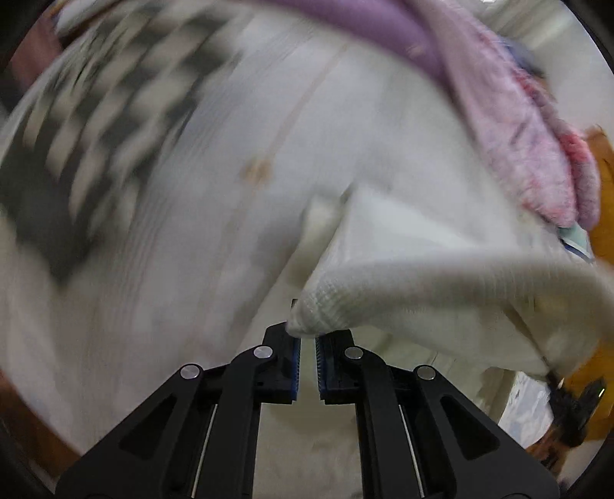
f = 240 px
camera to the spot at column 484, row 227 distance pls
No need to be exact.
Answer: 33 cm.
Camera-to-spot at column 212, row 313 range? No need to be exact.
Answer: 20 cm.
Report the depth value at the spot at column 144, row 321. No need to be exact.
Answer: 18 cm.
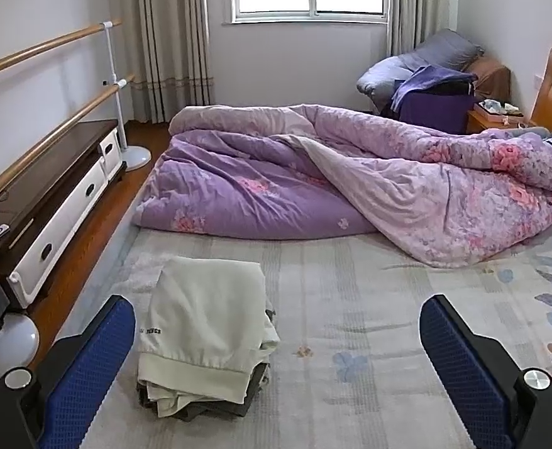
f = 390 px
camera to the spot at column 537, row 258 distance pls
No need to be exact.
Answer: 111 cm.
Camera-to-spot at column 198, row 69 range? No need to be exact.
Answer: 329 cm.
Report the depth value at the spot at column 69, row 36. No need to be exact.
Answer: 191 cm.
